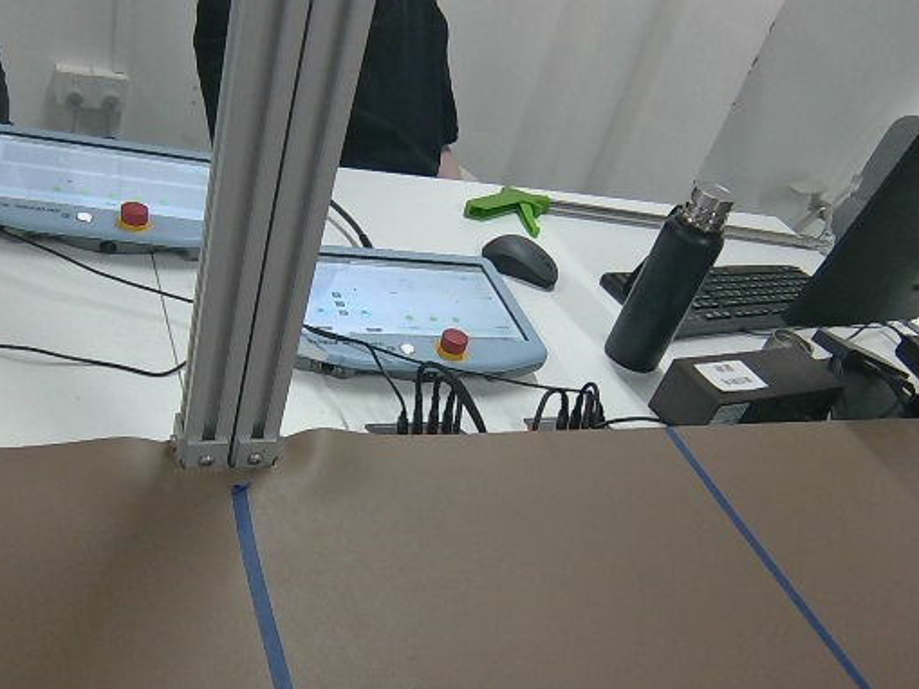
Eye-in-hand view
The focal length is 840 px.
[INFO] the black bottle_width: 0.068 m
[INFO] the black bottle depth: 0.961 m
